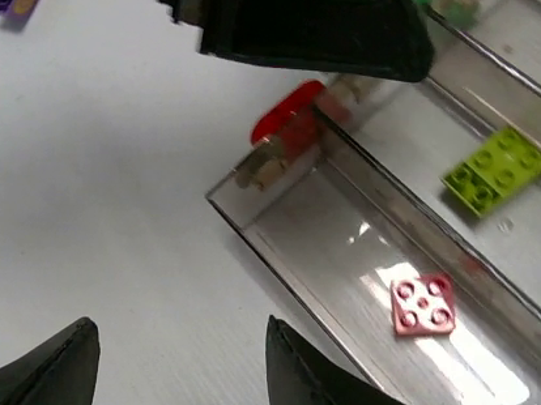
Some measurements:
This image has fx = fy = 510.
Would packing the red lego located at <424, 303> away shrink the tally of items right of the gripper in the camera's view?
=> yes
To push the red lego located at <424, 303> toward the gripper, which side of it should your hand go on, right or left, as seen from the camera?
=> right
